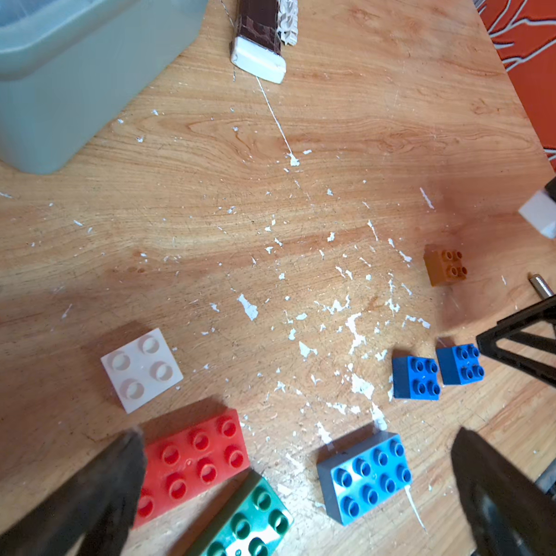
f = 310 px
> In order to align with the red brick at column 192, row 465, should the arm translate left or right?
left
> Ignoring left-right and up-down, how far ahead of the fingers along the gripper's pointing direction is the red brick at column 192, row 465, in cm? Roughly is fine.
5 centimetres
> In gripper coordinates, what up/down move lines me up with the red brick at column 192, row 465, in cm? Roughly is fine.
down: 8 centimetres
